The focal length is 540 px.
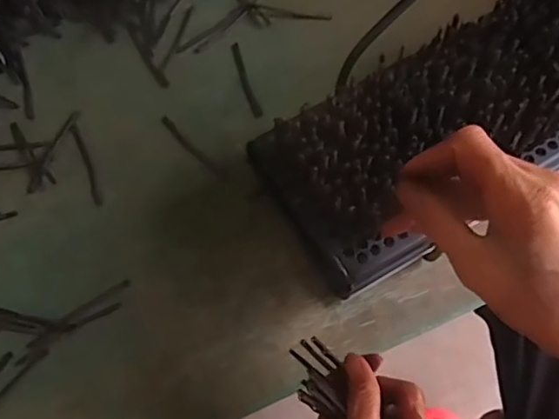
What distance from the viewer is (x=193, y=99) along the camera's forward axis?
0.559 meters

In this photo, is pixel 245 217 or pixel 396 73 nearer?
pixel 396 73

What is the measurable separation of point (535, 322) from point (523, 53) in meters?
0.235

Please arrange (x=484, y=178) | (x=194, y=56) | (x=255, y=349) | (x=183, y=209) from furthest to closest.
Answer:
(x=194, y=56) > (x=183, y=209) > (x=255, y=349) > (x=484, y=178)

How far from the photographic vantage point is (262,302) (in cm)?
47.1

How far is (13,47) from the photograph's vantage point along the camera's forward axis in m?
0.581

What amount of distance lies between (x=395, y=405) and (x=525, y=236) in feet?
0.527

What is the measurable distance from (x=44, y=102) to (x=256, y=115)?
225 millimetres

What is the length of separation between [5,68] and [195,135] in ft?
0.760

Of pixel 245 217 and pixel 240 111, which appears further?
pixel 240 111

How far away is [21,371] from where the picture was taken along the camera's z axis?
1.469 feet

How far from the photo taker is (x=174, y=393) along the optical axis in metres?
0.445

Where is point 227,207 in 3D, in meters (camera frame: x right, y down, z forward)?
(-0.049, -0.002, 0.505)

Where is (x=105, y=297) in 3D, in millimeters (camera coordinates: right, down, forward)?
(-158, 80, 478)

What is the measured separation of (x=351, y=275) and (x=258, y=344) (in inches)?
4.41

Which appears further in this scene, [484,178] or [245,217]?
[245,217]

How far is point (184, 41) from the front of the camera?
0.587 m

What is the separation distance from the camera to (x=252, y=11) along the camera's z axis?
1.949ft

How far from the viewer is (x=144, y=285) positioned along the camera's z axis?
0.483m

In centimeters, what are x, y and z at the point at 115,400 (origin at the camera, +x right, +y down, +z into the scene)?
(-13.8, 16.0, 44.3)

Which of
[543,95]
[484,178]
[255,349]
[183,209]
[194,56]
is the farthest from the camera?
[194,56]

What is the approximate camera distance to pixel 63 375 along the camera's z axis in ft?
1.471

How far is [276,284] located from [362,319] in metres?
0.080
